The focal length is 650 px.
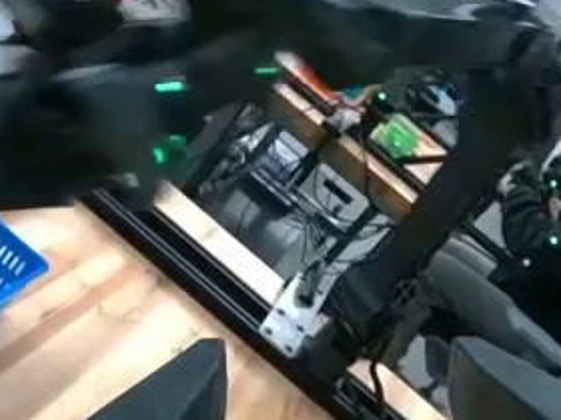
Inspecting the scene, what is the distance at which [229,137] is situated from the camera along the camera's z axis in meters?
2.387

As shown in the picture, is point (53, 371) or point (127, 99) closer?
point (127, 99)

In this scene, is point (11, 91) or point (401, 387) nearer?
point (11, 91)

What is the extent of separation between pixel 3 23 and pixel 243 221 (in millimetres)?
1434

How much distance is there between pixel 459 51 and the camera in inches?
17.17

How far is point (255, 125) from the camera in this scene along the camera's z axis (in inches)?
99.22

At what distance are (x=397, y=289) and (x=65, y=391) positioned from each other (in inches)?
13.16

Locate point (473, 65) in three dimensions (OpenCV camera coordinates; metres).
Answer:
(0.134, -0.100, 0.454)

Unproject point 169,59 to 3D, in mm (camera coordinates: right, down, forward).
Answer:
(-53, -72, 319)

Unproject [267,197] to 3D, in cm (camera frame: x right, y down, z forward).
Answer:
(-5.6, -5.2, 283.6)

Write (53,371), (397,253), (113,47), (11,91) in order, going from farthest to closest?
(397,253) > (53,371) > (113,47) > (11,91)

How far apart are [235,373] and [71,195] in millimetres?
425

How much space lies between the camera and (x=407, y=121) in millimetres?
2119

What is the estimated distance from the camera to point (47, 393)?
51.0 centimetres

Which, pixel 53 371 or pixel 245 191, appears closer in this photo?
pixel 53 371

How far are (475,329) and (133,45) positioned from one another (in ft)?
6.073

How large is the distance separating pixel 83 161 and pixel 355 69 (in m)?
0.158

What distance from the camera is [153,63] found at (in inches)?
12.34

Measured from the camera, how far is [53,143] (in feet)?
0.935

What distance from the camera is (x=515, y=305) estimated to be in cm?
200.1

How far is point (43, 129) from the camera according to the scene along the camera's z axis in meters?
0.282

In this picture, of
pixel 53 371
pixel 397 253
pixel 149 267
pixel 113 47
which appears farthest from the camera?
pixel 149 267

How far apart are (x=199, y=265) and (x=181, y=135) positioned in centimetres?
46.6
